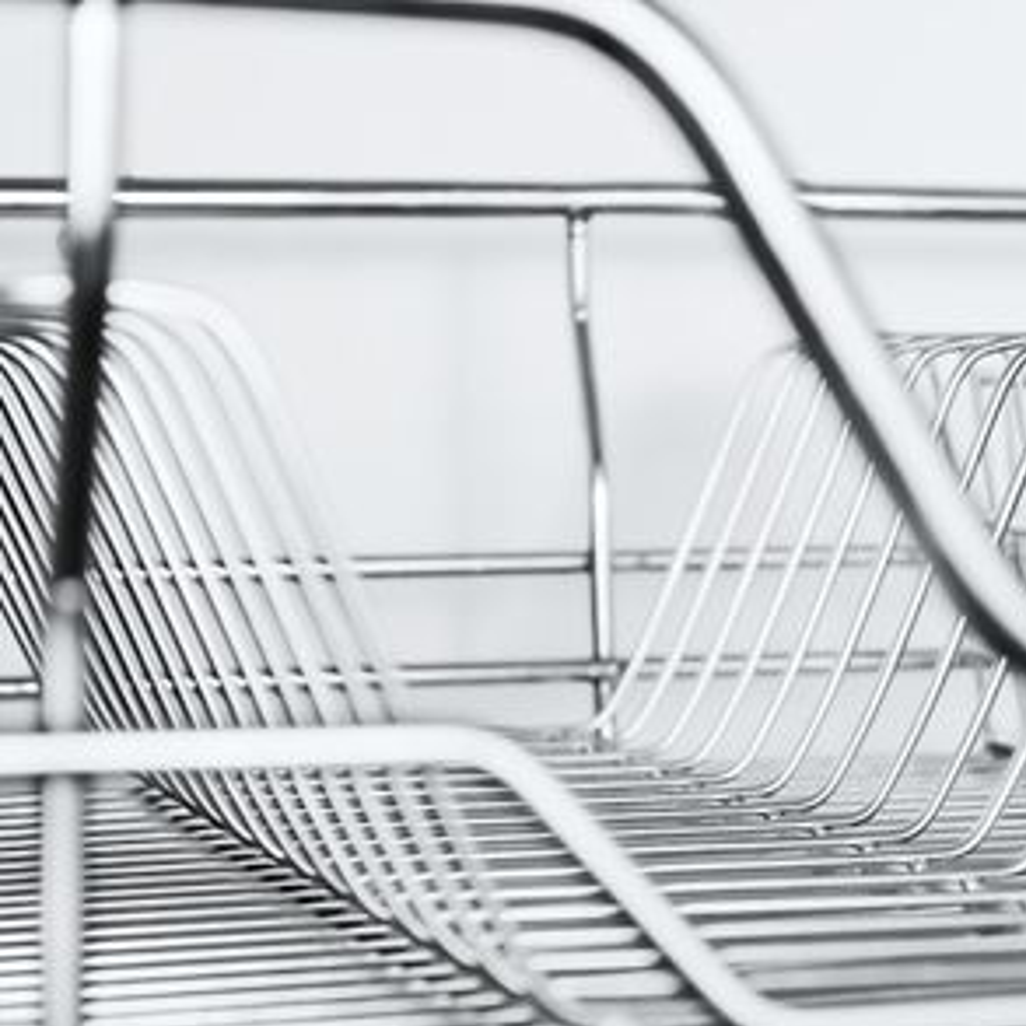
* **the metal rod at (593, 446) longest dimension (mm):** 120
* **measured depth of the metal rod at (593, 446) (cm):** 117.9
